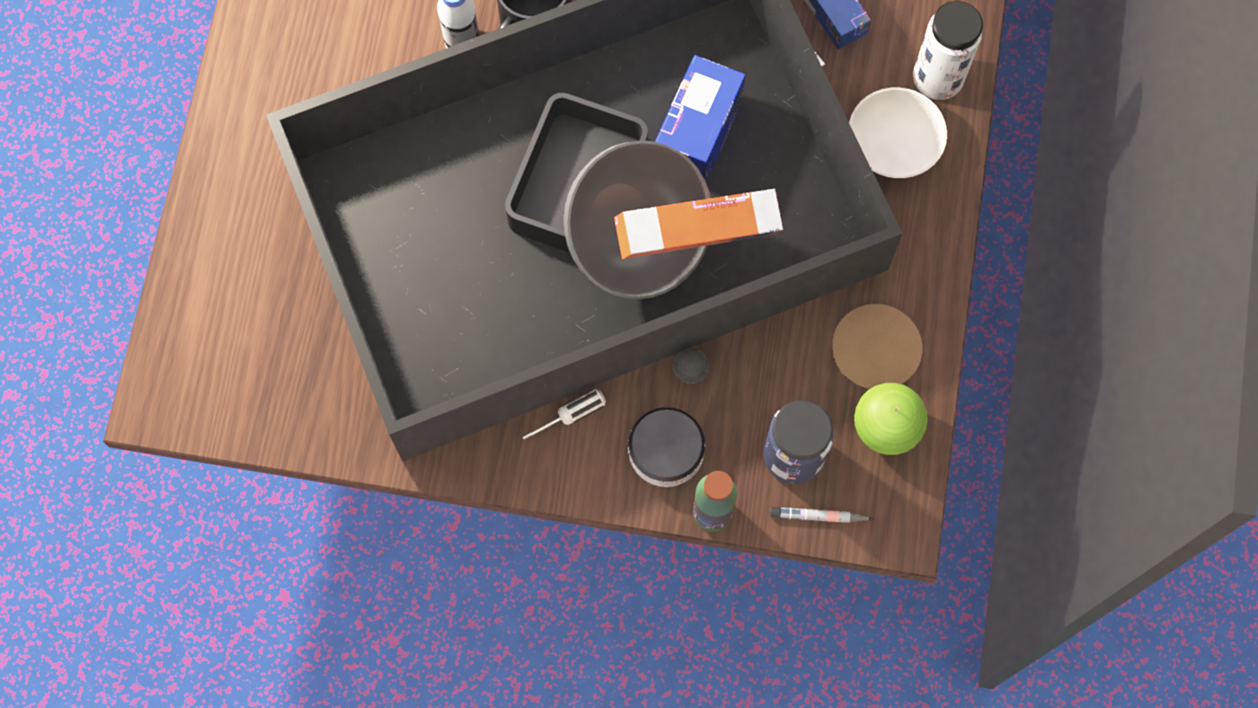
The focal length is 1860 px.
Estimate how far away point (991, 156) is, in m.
2.92
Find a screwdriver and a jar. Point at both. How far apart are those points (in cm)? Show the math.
Screwdriver: at (577, 409), depth ~ 208.6 cm
Jar: at (948, 50), depth ~ 209.9 cm
Difference in the image plane ~ 58.1 cm
Depth difference = 209.9 - 208.6 = 1.3 cm
Distance = sqrt(difference in the image plane**2 + depth difference**2) = sqrt(58.1**2 + 1.3**2) = 58.1 cm
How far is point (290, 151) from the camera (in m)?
2.07
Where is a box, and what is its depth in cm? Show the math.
Pixel: (703, 112)
Edges: (672, 105), (729, 130)
Apparent size = sqrt((729 - 672)**2 + (130 - 105)**2) = 62 px
Real size ~ 7.1 cm
Distance from the camera = focal length * real size / apparent size = 1860 * 7.1 / 62 = 213.0 cm
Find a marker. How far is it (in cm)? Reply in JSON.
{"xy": [816, 515], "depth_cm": 206.1}
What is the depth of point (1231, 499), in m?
1.55
